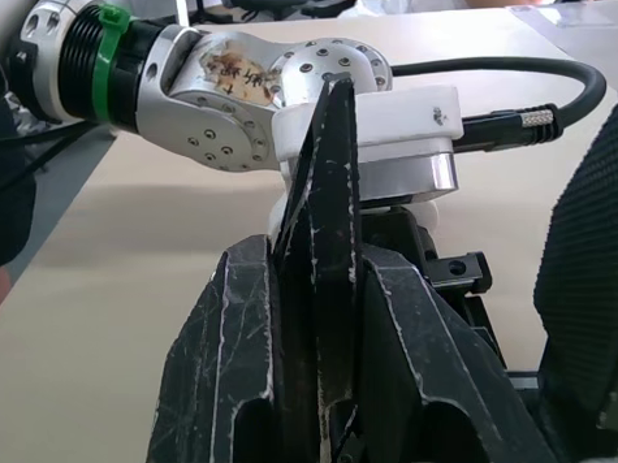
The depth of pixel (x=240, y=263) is 3.0 in.
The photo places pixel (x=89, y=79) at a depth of 8.7 in.
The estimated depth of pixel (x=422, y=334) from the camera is 2.6 in.
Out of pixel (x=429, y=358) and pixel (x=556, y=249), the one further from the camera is pixel (x=556, y=249).
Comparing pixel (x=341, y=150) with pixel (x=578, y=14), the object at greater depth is pixel (x=578, y=14).
